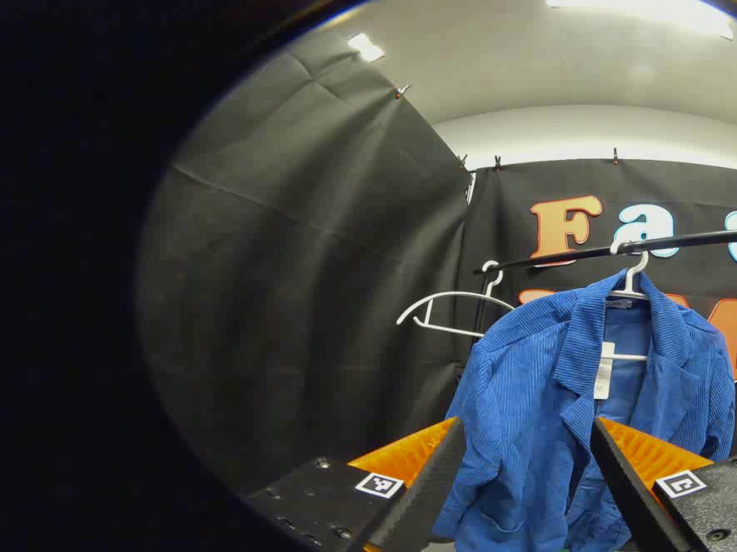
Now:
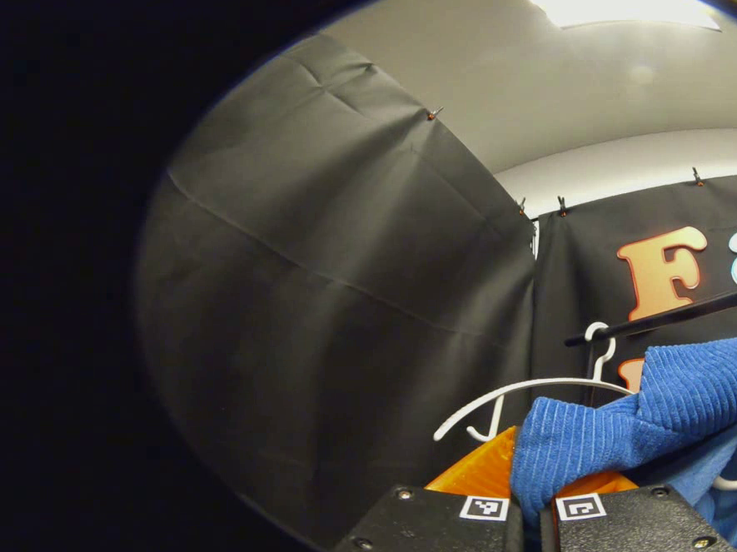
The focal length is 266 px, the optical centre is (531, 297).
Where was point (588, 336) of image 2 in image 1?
[484, 269]
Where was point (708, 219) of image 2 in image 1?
[610, 192]
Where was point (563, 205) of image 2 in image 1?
[498, 163]
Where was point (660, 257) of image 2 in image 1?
[562, 216]
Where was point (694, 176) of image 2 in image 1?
[613, 156]
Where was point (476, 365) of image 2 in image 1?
[414, 287]
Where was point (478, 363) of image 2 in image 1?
[416, 286]
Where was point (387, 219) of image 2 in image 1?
[360, 184]
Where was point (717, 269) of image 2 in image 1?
[603, 232]
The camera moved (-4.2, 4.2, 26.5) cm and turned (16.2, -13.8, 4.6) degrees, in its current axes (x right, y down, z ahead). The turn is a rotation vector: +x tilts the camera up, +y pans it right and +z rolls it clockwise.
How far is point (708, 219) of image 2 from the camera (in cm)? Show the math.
Same point in image 1: (610, 192)
Lens distortion: too large to triangulate
Estimated depth ≈ 65.2 cm
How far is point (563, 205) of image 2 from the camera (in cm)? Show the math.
Same point in image 1: (498, 163)
Lens distortion: too large to triangulate
Estimated depth ≈ 107.2 cm
